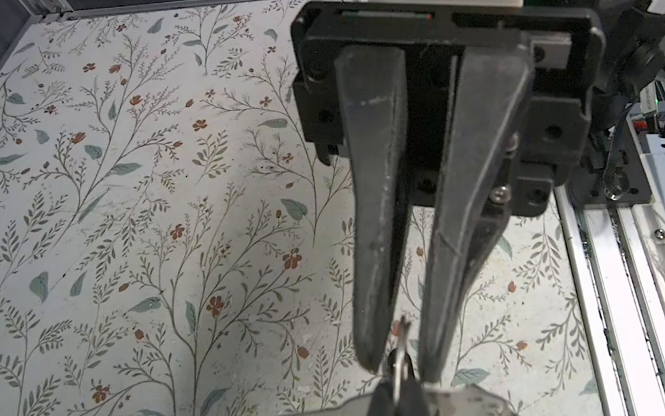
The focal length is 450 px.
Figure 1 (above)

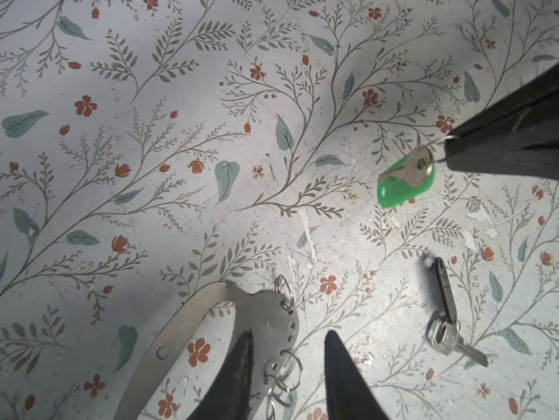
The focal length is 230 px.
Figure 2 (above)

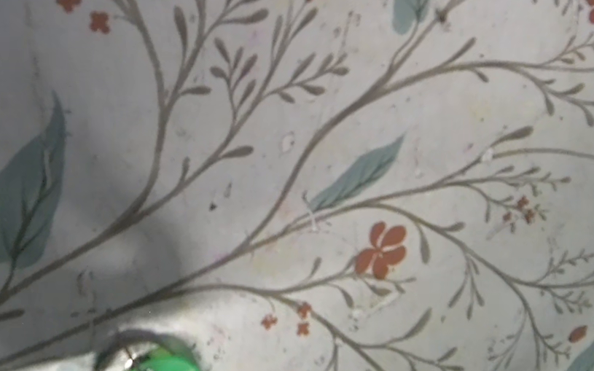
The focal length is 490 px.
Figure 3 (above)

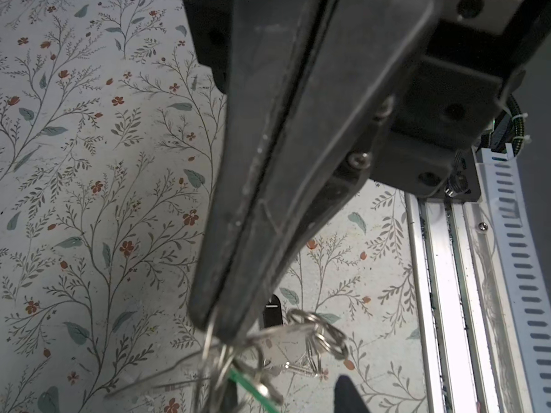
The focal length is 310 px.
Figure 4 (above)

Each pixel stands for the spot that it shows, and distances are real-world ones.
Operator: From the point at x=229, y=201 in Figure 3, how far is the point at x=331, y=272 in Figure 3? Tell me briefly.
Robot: Roughly 3.6cm in a straight line.
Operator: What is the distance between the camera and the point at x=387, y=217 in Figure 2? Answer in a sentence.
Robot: It's roughly 19.8cm from the lens.
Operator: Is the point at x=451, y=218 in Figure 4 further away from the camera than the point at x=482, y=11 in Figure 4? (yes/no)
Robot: Yes.
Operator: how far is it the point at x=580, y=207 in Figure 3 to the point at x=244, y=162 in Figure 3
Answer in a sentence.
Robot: They're about 11.7cm apart.
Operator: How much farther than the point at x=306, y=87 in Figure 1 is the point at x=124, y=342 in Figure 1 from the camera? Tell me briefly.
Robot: Close to 29.0cm.
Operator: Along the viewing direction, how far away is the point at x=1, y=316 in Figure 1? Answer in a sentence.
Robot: The camera is 48.6cm from the point at x=1, y=316 in Figure 1.
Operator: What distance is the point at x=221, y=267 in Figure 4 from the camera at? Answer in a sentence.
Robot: Its depth is about 6.2cm.
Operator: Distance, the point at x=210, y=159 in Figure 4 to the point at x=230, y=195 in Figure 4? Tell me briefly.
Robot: About 34.2cm, straight-line.
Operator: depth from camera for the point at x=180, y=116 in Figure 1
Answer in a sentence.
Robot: It's 56.2cm away.
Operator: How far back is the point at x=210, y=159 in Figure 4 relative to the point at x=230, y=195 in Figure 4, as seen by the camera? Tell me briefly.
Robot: Looks like 33.0cm.
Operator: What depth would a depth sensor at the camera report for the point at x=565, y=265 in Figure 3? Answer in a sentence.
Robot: It's roughly 18.1cm from the lens.
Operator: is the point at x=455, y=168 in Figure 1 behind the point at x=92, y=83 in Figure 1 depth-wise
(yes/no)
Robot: No.
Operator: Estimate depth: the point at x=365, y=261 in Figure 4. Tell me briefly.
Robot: Approximately 32.9cm.
